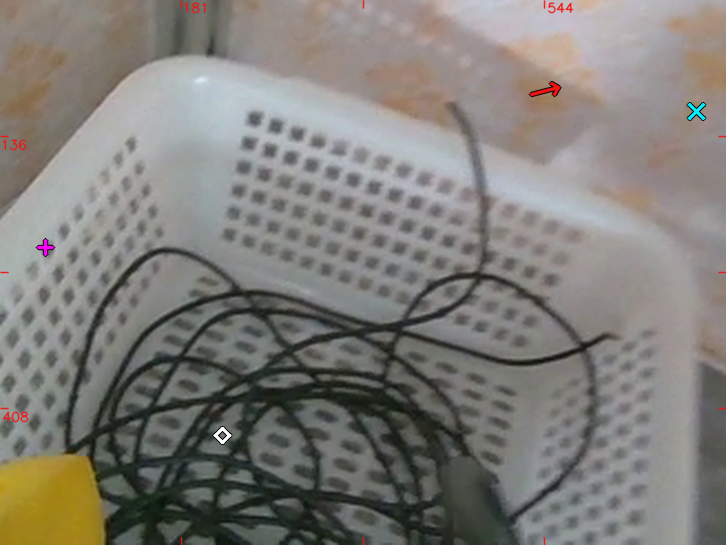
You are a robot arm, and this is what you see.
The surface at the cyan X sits 16.3 inches from the camera.
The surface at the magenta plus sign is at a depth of 13.4 inches.
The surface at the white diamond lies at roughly 15.6 inches from the camera.
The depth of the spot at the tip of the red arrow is 17.6 inches.
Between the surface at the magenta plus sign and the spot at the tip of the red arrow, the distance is 10.4 inches.
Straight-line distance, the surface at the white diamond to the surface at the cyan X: 10.6 inches.
